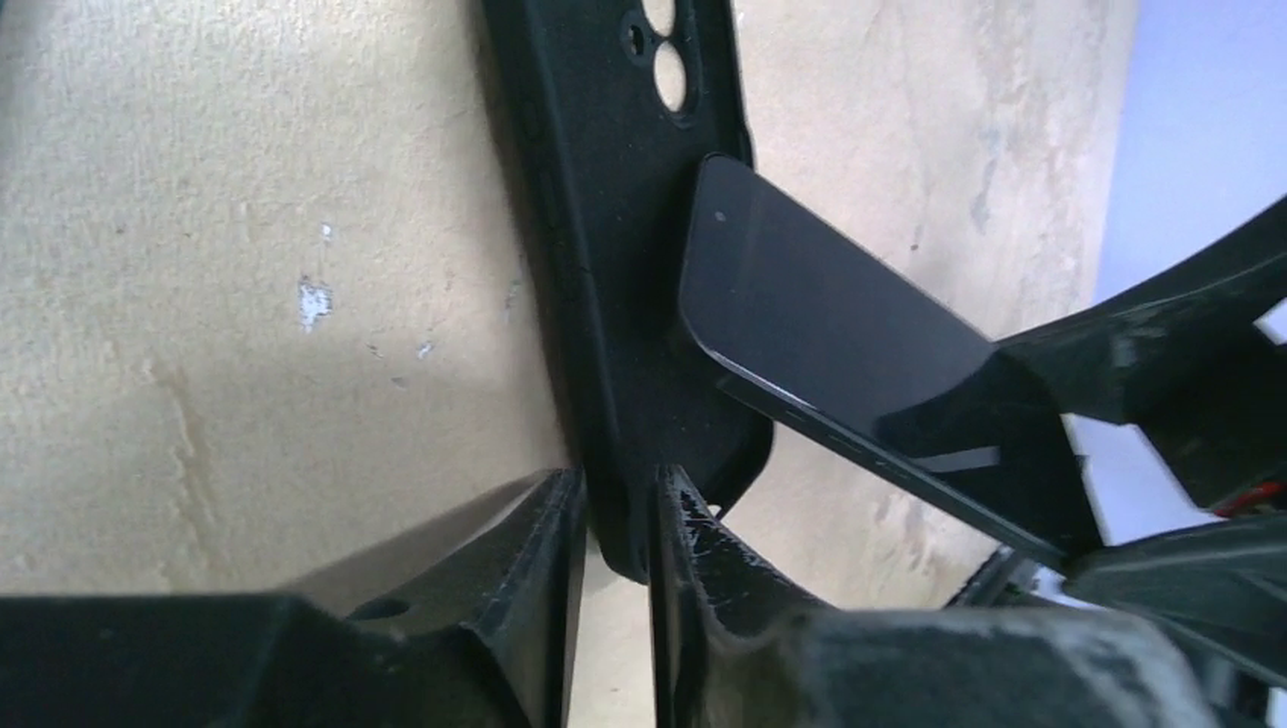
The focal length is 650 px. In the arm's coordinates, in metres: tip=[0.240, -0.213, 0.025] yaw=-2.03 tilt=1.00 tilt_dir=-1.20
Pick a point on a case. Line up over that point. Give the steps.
Case: pixel (615, 228)
Where the gripper would land: (568, 463)
Offset right in the image ≈ 0.008 m
Offset up in the image ≈ 0.056 m
Image right, in the arm's axes = (cos(yaw), sin(yaw)) = (cos(-2.03), sin(-2.03)) = (-0.443, -0.896)
Image up, in the arm's axes = (-sin(yaw), cos(yaw)) = (0.896, -0.443)
Move = offset right · image right + offset up · image up = 0.008 · (-0.443, -0.896) + 0.056 · (0.896, -0.443) = (0.047, -0.032) m
Goal = tip + move = (0.240, -0.213) + (0.047, -0.032) = (0.287, -0.245) m
Length of the move = √(0.047² + (-0.032)²) = 0.057 m
Lined up to begin with (within 0.02 m)? 0.057 ≥ 0.02, so no
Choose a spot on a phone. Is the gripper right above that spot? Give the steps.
Phone: pixel (818, 334)
Where the gripper would land: (568, 463)
Offset right in the image ≈ 0.044 m
Offset up in the image ≈ 0.032 m
Image right, in the arm's axes = (cos(yaw), sin(yaw)) = (cos(-2.03), sin(-2.03)) = (-0.443, -0.896)
Image up, in the arm's axes = (-sin(yaw), cos(yaw)) = (0.896, -0.443)
Move = offset right · image right + offset up · image up = 0.044 · (-0.443, -0.896) + 0.032 · (0.896, -0.443) = (0.009, -0.054) m
Goal = tip + move = (0.240, -0.213) + (0.009, -0.054) = (0.249, -0.267) m
Length of the move = √(0.009² + (-0.054)²) = 0.055 m
Lined up (within 0.02 m)? 0.055 ≥ 0.02, so no
